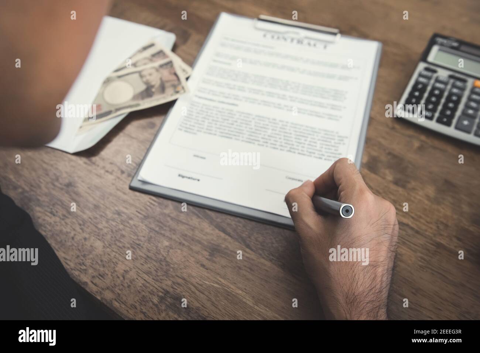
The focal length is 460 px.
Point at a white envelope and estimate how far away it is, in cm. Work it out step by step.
Position in the image: (95, 73)
Endpoints: (62, 150), (133, 22)
Size in the image = √((133 - 62)² + (150 - 22)²) = 146 px
Physical size ≈ 20.8 cm
Distance from the camera = focal length · physical size / size in the image = 460 · 20.8 / 146 = 65.5 cm
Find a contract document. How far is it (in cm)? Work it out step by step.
Position in the image: (263, 116)
Endpoints: (146, 191), (376, 41)
Size in the image = √((376 - 146)² + (191 - 41)²) = 275 px
Physical size ≈ 36.0 cm
Distance from the camera = focal length · physical size / size in the image = 460 · 36.0 / 275 = 60.2 cm
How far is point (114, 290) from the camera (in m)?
0.500
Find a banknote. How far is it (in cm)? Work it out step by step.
Position in the image: (137, 89)
Endpoints: (82, 124), (182, 72)
Size in the image = √((182 - 82)² + (124 - 72)²) = 113 px
Physical size ≈ 15.3 cm
Distance from the camera = focal length · physical size / size in the image = 460 · 15.3 / 113 = 62.3 cm
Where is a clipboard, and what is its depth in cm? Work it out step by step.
Position in the image: (233, 207)
Endpoints: (188, 203), (355, 38)
Size in the image = √((355 - 188)² + (203 - 38)²) = 235 px
Physical size ≈ 28.2 cm
Distance from the camera = focal length · physical size / size in the image = 460 · 28.2 / 235 = 55.2 cm
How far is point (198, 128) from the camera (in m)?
0.597
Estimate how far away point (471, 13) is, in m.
0.726
